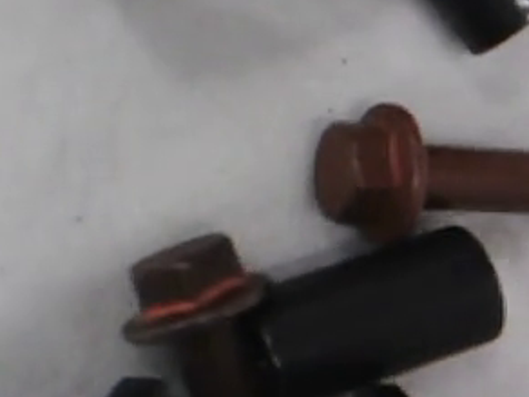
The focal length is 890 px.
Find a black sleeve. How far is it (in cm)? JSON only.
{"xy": [384, 319], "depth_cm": 11.9}
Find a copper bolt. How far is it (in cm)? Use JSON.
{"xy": [214, 356], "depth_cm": 11.4}
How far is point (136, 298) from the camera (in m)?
0.122
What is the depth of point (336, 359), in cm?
11.7
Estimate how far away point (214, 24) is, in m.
0.127
